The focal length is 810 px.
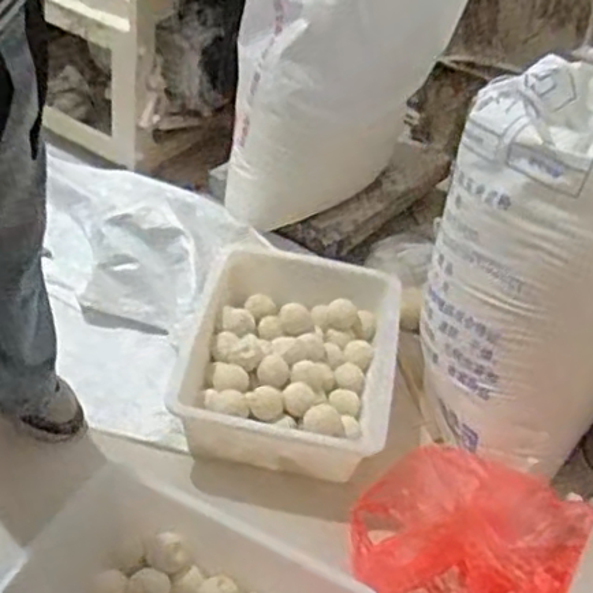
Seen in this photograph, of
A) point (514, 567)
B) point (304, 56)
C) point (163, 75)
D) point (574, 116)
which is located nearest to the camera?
point (514, 567)

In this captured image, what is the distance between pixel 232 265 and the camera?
4.725ft

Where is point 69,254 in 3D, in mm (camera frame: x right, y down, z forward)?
(-413, -75, 1468)

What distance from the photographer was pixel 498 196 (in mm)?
1076

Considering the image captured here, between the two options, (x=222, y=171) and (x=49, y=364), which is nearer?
(x=49, y=364)

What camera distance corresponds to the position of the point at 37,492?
1114mm

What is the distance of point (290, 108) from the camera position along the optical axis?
135.8cm

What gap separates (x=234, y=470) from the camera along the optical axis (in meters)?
1.172

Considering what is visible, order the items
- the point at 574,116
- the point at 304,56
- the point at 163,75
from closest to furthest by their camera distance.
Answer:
the point at 574,116, the point at 304,56, the point at 163,75

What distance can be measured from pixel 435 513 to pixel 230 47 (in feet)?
3.123

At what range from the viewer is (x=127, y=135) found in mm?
1600

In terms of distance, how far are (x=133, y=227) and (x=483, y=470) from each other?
0.695 metres

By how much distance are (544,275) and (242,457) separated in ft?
1.614

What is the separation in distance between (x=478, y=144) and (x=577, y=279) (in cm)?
22.4

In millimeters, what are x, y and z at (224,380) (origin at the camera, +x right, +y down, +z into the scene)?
(-112, 131, 1249)

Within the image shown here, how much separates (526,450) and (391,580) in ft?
0.897

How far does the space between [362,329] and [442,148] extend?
1.876ft

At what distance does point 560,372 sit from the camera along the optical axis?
108.1cm

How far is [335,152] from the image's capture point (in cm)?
133.6

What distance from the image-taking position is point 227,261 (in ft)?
4.649

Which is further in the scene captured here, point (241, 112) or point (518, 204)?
point (241, 112)

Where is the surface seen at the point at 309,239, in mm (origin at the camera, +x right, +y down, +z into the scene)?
(23, -103, 1510)

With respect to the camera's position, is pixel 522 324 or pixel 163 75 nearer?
pixel 522 324
